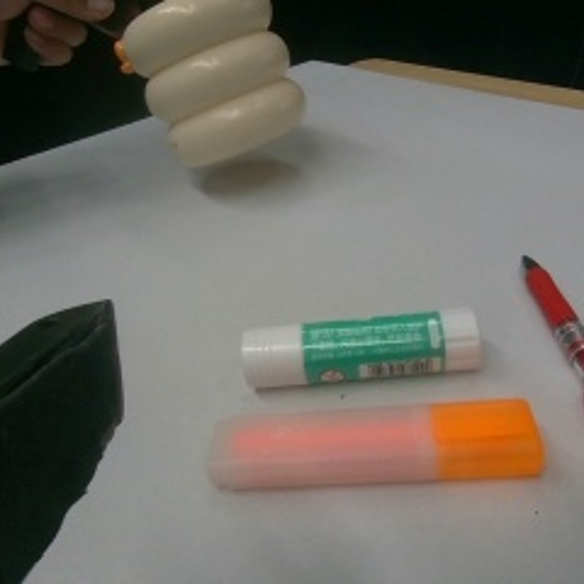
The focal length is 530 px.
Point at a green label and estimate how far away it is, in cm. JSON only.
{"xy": [385, 346], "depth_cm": 21.0}
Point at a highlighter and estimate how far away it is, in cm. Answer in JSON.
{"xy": [461, 441], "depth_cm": 17.6}
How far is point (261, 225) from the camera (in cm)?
34.5
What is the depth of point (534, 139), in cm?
39.5
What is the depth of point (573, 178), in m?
0.340
